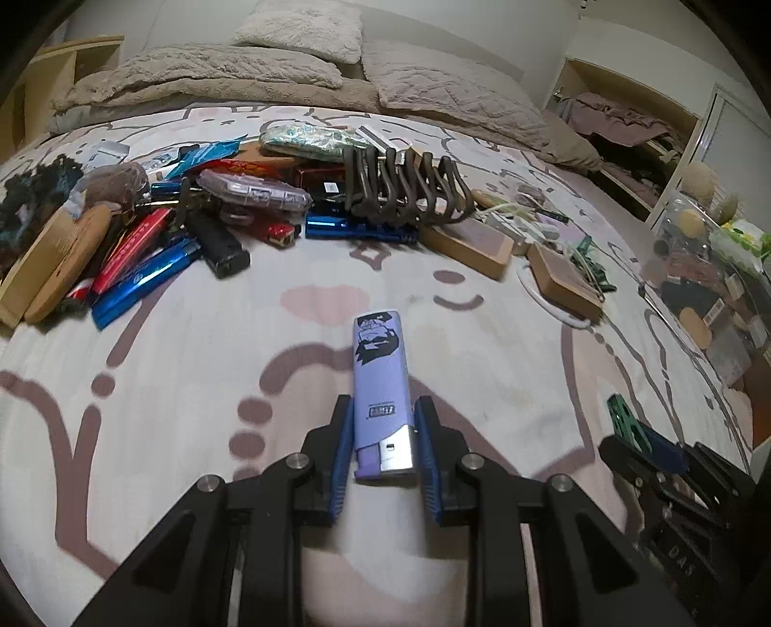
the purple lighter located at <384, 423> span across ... 21 mm.
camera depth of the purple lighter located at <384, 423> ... 103 mm.
